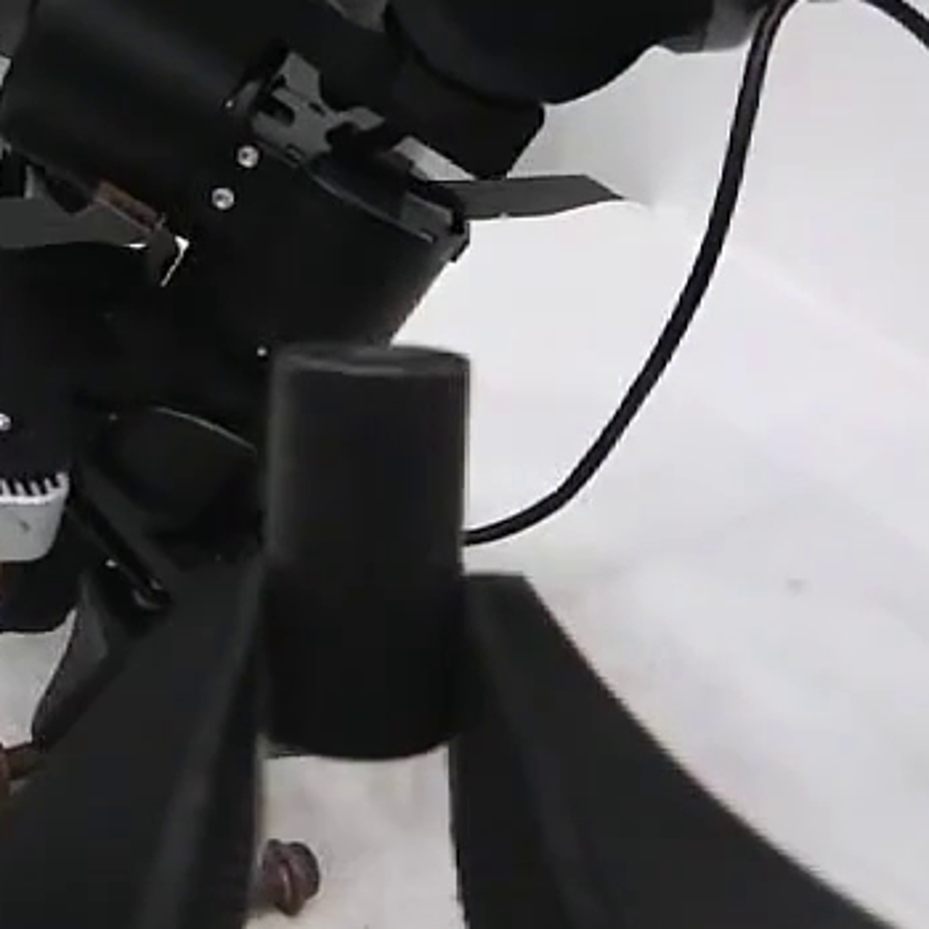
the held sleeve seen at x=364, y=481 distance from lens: 112 mm
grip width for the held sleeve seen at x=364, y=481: 17 mm
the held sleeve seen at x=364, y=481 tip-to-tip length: 35 mm
